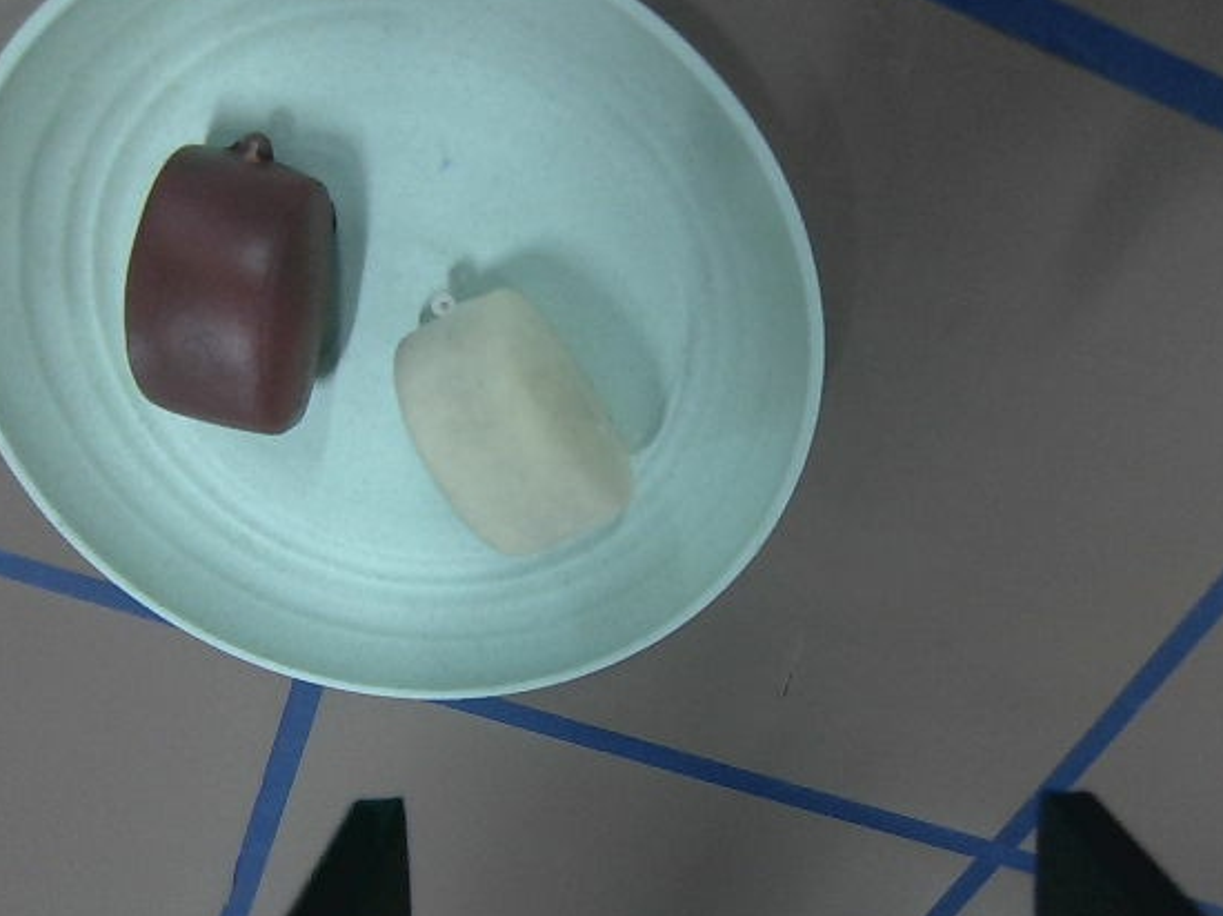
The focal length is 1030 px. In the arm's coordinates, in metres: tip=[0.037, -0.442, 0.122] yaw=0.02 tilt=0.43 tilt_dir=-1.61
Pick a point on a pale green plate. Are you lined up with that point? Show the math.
Pale green plate: at (503, 123)
Where the gripper would land: (694, 431)
Offset right in the picture ≈ -0.043 m
Offset up in the picture ≈ 0.078 m
Picture right, in the arm's axes = (cos(yaw), sin(yaw)) = (cos(0.02), sin(0.02)) = (1.000, 0.020)
Picture up, in the arm's axes = (-sin(yaw), cos(yaw)) = (-0.020, 1.000)
Move = offset right × picture right + offset up × picture up = -0.043 × (1.000, 0.020) + 0.078 × (-0.020, 1.000) = (-0.045, 0.077) m
Goal = tip + move = (0.037, -0.442) + (-0.045, 0.077) = (-0.008, -0.365) m
Distance to move = √((-0.045)² + 0.077²) = 0.089 m
Lined up (within 0.02 m)? 0.089 ≥ 0.02, so no
